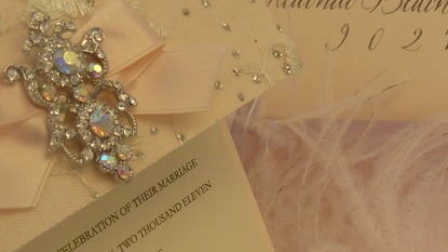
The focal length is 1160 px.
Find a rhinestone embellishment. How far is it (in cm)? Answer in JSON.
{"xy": [77, 96], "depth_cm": 35.9}
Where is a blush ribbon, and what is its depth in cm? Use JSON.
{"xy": [25, 123], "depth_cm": 35.5}
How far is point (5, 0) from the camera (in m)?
0.36
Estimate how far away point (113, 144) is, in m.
0.36
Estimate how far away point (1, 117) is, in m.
0.34
